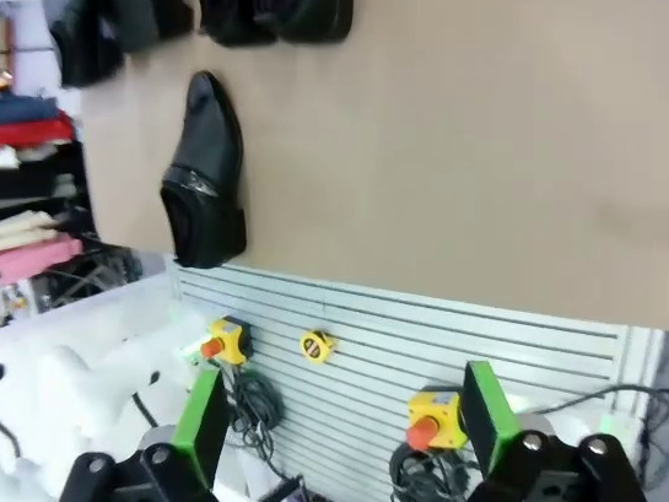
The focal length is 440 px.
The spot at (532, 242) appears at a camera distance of 15.1in.
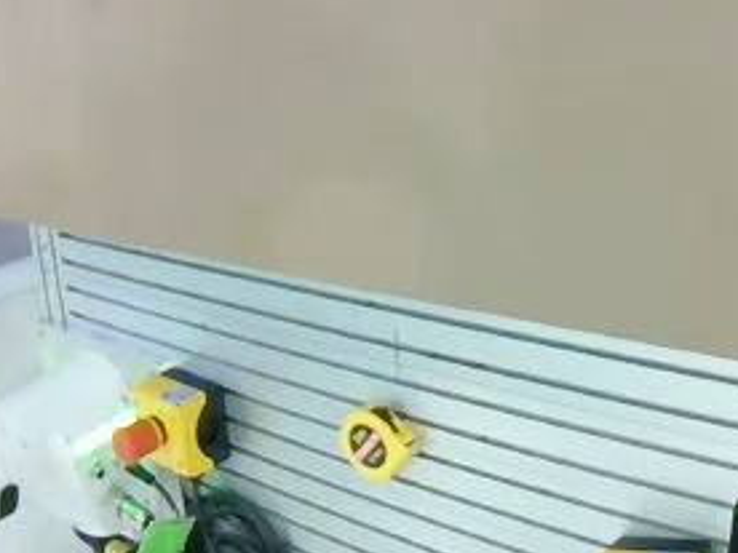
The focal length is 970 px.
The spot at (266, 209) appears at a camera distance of 23.2in.
